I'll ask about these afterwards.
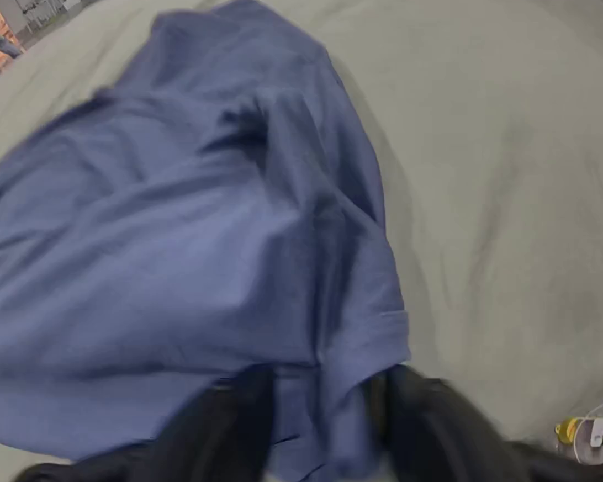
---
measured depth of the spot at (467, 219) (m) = 0.152
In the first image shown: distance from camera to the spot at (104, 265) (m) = 0.200
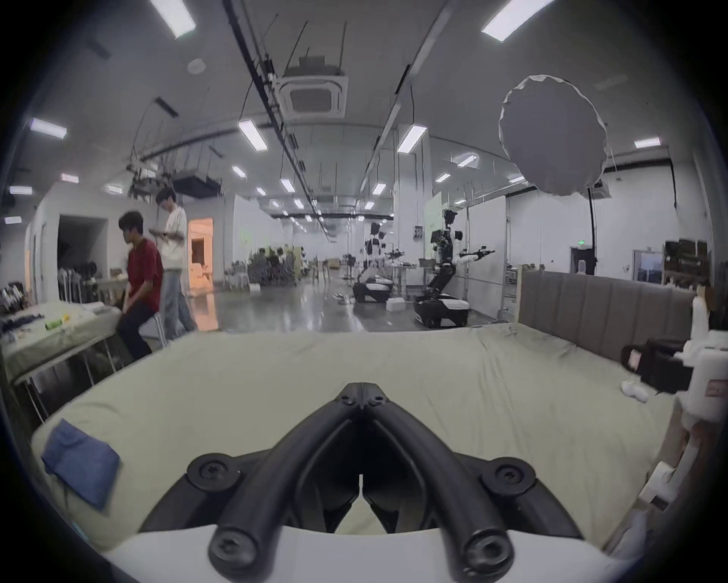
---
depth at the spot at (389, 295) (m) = 4.235
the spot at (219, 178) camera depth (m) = 6.088
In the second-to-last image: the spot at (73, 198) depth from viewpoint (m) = 0.261
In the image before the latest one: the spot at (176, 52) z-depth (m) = 0.340
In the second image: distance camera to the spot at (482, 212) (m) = 2.888
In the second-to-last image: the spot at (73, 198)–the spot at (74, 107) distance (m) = 0.190
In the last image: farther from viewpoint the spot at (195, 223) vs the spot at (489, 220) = spot at (195, 223)
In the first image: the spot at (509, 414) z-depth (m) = 0.107
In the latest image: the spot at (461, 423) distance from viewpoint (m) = 0.407
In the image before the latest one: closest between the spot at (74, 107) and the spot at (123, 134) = spot at (123, 134)
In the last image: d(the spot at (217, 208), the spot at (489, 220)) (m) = 7.828
